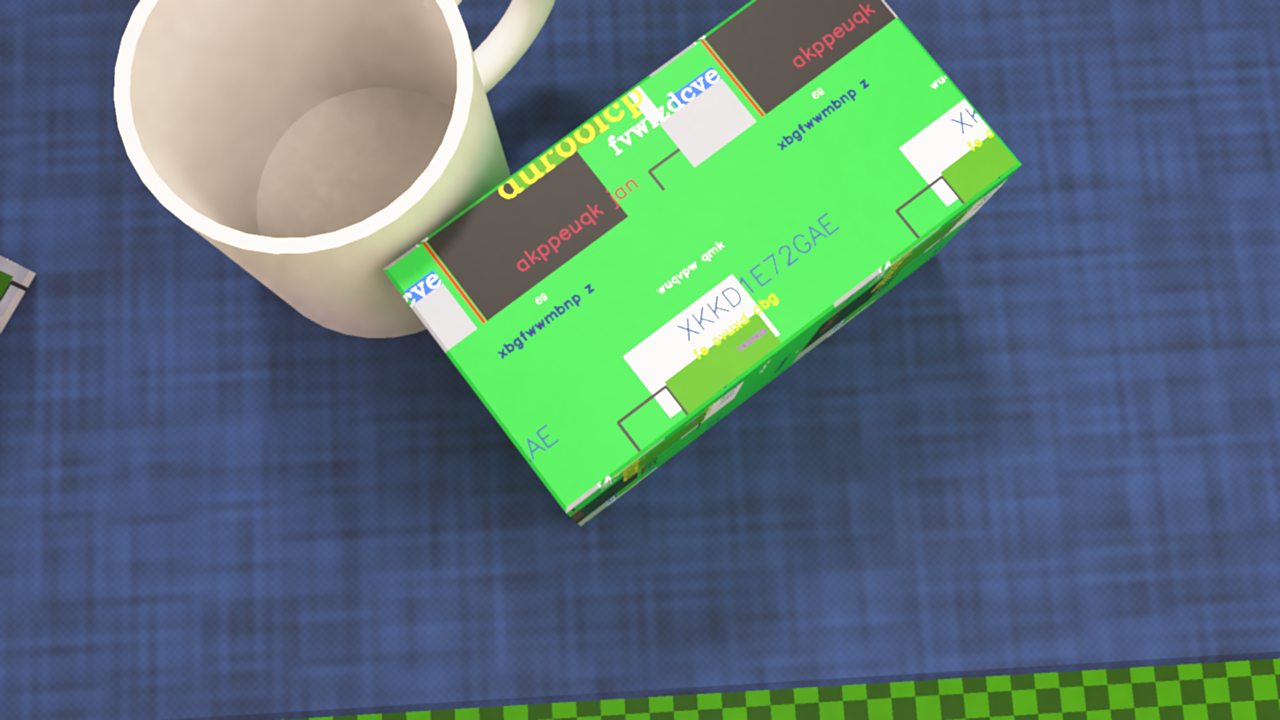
Question: Compute the norm of the vector from the box near column 701, row 237 to point column 931, row 246.
Answer: 6.8 cm

Question: How much is the distance from point column 781, row 296 to point column 157, row 34?
Answer: 14.0 cm

Question: Judge whether point column 781, row 296 lies more than 61 cm away from the camera. Write 1 for yes and 0 for no.
Answer: 0

